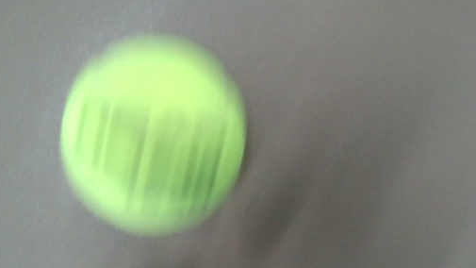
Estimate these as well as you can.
What gripper opening do I need for the tennis ball at [154, 125]?
8.2 cm
